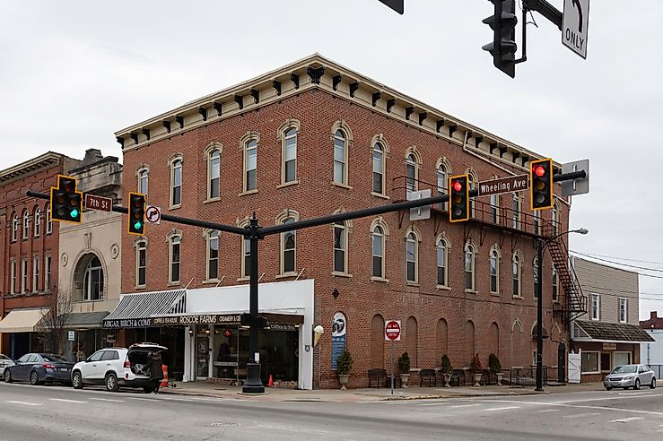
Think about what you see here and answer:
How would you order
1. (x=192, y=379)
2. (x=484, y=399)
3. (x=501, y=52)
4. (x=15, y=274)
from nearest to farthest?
(x=501, y=52) < (x=484, y=399) < (x=192, y=379) < (x=15, y=274)

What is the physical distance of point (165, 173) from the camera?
133 feet

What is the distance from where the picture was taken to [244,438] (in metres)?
14.5

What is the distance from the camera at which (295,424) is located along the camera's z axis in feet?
56.7

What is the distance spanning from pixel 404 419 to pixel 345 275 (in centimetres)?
1402

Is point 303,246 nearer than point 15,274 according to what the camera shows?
Yes

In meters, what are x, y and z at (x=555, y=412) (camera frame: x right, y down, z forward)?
(6.33, 5.43, 23.94)

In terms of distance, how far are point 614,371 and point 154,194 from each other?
25.5m

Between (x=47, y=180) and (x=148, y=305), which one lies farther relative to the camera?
(x=47, y=180)

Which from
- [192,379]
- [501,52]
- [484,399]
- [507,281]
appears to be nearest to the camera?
[501,52]

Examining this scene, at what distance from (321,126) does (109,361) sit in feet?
39.7

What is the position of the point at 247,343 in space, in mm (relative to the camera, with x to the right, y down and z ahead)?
(-3530, 5162, 35336)

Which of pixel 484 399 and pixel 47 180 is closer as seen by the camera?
pixel 484 399

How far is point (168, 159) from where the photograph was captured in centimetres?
4055

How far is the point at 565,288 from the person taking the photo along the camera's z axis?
49.5m

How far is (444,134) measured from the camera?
40.4 m

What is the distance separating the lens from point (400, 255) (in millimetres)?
36985

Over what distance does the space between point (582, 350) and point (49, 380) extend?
31.5 metres

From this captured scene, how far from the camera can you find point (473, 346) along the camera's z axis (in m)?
41.2

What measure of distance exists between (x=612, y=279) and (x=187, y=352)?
31425mm

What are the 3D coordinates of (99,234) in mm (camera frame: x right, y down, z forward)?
(-12467, 746, 45175)

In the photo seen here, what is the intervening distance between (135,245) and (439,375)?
1621cm

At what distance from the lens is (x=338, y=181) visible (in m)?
34.4
